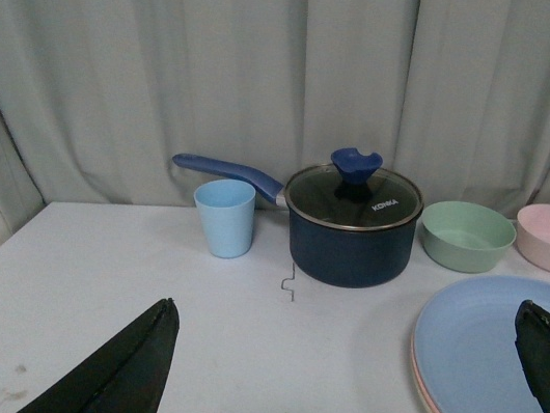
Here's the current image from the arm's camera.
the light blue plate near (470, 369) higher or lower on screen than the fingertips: Lower.
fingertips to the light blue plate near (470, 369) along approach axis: 18.7 centimetres.
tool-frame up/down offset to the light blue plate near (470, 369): 25.2 centimetres down.
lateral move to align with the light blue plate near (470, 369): 15.2 centimetres to the right.
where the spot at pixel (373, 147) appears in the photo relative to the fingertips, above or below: Above.
